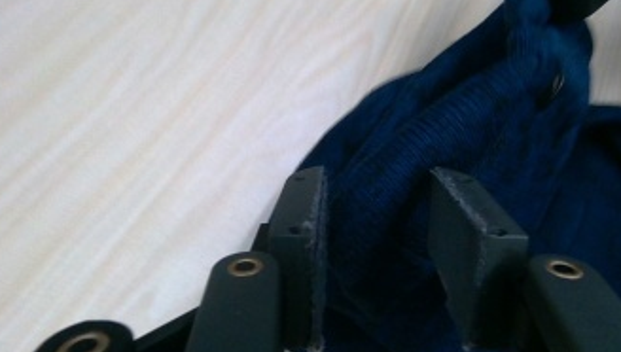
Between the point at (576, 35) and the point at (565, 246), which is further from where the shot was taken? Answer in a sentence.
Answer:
Of the point at (565, 246) and the point at (576, 35), the more distant from the viewpoint is the point at (565, 246).
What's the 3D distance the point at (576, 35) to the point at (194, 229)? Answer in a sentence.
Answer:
The segment joining the point at (576, 35) and the point at (194, 229) has a length of 20.0 cm.
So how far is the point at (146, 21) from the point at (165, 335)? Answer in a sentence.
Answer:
The direct distance between the point at (146, 21) and the point at (165, 335) works out to 29.3 cm.
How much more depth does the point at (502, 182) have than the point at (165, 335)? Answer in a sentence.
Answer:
Along the depth axis, the point at (502, 182) lies beyond the point at (165, 335) by 7.0 cm.
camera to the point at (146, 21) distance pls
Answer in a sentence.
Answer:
Seen from the camera, the point at (146, 21) lies at a depth of 30.6 cm.
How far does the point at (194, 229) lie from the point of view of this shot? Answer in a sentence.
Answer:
In camera coordinates, the point at (194, 229) has a depth of 22.5 cm.
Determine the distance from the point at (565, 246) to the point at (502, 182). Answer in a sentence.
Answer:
The real-world distance between the point at (565, 246) and the point at (502, 182) is approximately 9.6 cm.
